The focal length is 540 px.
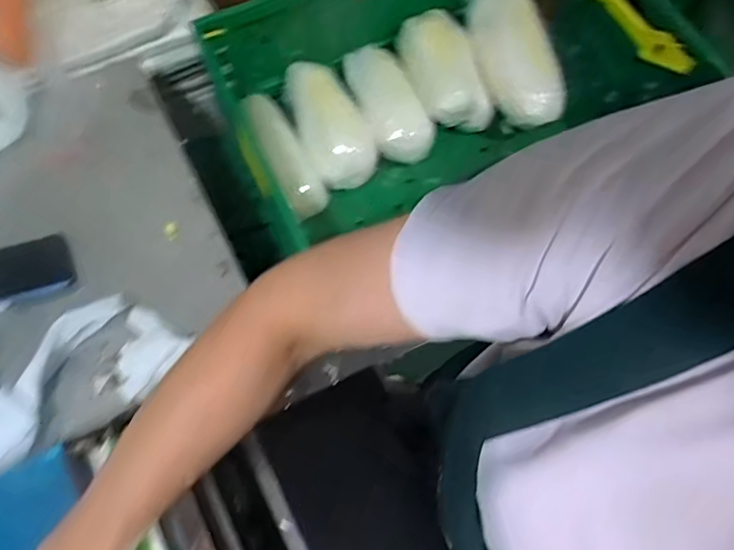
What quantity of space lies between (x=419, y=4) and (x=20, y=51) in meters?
0.547

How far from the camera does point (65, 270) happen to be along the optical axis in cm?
62.8

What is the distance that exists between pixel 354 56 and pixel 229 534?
70.0 centimetres

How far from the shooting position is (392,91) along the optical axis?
81.4 centimetres

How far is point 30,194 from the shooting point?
73.6cm

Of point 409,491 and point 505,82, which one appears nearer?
point 409,491

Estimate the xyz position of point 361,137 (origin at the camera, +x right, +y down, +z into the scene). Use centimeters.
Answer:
(-0.9, -20.2, 81.0)

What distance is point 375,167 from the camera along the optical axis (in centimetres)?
84.1

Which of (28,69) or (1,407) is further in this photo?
(28,69)

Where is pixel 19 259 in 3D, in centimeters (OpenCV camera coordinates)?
(-40.2, -1.7, 61.8)

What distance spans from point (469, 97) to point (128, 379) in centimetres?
60.9

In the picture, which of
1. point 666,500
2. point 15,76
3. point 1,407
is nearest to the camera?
point 666,500

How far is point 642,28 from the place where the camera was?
732 millimetres

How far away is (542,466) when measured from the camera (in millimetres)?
246

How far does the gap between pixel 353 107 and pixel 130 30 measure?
323 millimetres

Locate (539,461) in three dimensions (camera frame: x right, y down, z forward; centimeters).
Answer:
(7.9, 8.6, 24.7)

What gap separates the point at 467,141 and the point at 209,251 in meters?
0.467

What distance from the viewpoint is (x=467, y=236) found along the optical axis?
9.51 inches

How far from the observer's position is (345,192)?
813 millimetres

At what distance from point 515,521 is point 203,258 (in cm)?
49.4

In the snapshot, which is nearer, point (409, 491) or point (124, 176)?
point (409, 491)

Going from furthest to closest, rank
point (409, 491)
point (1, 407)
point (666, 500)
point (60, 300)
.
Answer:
point (60, 300)
point (1, 407)
point (409, 491)
point (666, 500)

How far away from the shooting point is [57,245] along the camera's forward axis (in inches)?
24.73
